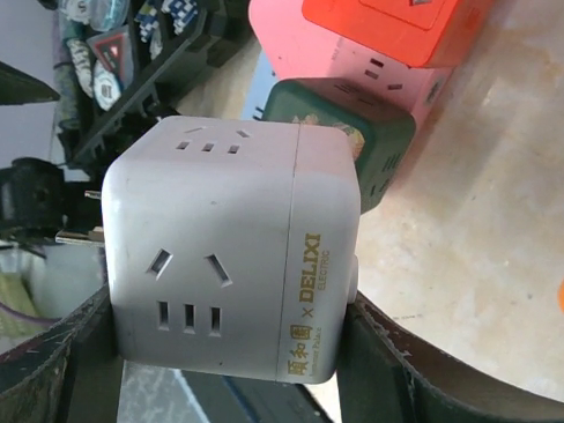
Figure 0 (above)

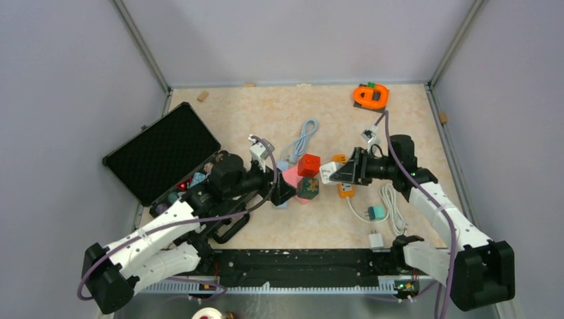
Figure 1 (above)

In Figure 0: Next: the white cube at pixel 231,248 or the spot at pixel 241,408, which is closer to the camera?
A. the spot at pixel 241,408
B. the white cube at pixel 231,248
B
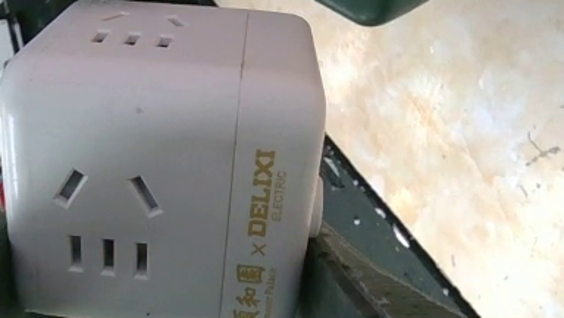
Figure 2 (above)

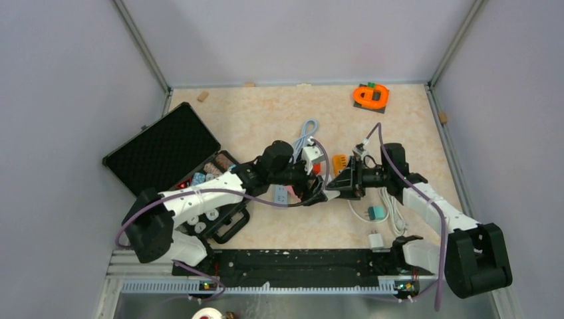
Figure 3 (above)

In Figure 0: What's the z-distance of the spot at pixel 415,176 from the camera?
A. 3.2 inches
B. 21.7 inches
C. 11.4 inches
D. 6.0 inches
C
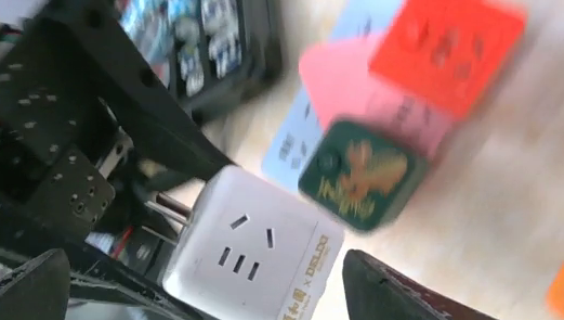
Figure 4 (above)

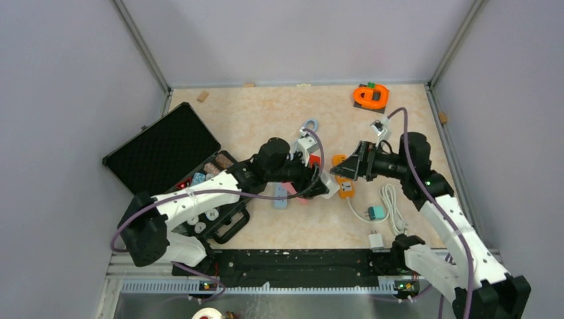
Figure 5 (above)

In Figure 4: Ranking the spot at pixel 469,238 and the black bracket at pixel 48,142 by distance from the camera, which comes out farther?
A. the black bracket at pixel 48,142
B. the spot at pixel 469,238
B
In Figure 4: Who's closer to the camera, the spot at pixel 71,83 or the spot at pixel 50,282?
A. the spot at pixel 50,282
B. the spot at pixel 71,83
A
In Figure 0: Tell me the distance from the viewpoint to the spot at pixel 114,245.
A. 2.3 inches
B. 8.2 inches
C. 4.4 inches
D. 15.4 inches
C
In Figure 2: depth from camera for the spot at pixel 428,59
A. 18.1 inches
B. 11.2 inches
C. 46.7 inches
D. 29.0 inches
B
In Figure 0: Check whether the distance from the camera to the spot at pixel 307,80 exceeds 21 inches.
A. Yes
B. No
B
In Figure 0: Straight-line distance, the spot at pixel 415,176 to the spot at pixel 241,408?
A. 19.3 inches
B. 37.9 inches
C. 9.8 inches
C
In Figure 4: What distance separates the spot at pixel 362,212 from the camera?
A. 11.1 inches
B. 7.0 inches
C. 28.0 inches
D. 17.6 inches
A
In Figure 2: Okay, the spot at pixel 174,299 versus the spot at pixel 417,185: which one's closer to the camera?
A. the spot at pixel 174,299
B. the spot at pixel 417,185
A
